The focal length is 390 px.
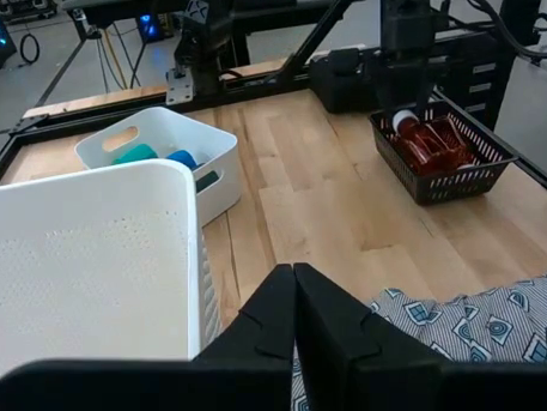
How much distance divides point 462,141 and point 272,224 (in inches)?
9.86

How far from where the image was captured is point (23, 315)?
0.203 m

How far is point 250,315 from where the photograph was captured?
0.237 feet

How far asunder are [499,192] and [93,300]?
0.444 m

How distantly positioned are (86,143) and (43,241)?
370 mm

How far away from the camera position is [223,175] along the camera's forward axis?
45.3 centimetres

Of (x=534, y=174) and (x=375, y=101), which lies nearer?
(x=534, y=174)

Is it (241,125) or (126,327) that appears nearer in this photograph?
(126,327)

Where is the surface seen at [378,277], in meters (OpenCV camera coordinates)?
(0.103, 0.070, 0.383)

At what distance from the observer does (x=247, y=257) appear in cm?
42.0

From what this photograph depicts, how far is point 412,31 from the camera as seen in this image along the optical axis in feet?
1.437

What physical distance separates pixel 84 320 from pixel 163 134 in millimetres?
395

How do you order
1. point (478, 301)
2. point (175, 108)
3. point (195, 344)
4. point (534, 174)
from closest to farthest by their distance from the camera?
point (195, 344)
point (478, 301)
point (534, 174)
point (175, 108)

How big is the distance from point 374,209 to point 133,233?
333mm

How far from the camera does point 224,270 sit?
0.408 meters

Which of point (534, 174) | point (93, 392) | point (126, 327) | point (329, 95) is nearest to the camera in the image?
point (93, 392)

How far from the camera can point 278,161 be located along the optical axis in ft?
1.857

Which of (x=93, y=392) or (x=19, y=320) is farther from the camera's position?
(x=19, y=320)

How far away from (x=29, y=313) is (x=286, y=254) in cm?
26.0

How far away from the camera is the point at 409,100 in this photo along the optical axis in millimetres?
522

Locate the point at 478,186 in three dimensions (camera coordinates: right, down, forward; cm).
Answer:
(23.1, -2.1, 44.5)

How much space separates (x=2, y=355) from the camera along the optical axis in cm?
21.4

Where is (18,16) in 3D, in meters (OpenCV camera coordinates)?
(-3.103, -2.300, 4.564)
